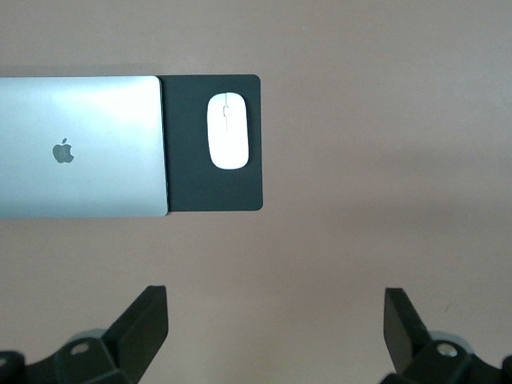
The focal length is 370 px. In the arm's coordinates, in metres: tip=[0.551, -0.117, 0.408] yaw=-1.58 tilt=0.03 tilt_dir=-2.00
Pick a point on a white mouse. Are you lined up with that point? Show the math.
White mouse: pixel (226, 111)
Where the gripper would land: (283, 180)
Error right in the image ~ -0.082 m
Error up in the image ~ 0.108 m
Image right, in the arm's axes = (cos(yaw), sin(yaw)) = (cos(-1.58), sin(-1.58)) = (-0.009, -1.000)
Image up, in the arm's axes = (-sin(yaw), cos(yaw)) = (1.000, -0.009)
Move = error right * image right + error up * image up = -0.082 * (-0.009, -1.000) + 0.108 * (1.000, -0.009) = (0.109, 0.081) m
New position = tip + move = (0.551, -0.117) + (0.109, 0.081) = (0.660, -0.036) m
Distance to move = sqrt(0.109**2 + 0.081**2) = 0.136 m
Lined up (within 0.02 m)? 0.136 >= 0.02, so no
